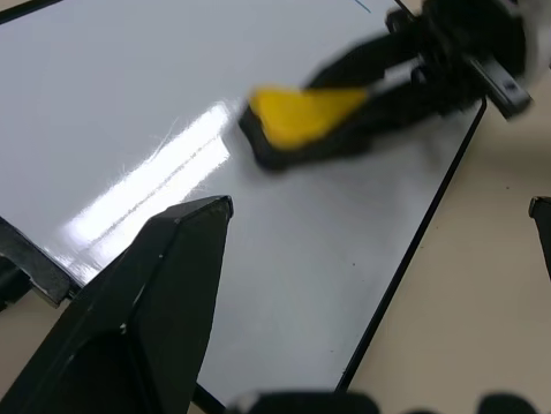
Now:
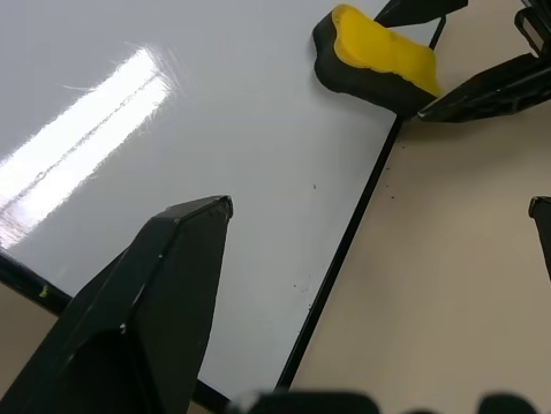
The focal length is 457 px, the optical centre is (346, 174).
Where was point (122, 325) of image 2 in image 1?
on the gripper
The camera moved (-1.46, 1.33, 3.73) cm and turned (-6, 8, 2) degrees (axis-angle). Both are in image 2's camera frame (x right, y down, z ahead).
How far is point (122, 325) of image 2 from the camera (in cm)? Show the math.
In image 1: it moves with the camera, so can't triangulate
Estimated depth ~ 5.8 cm
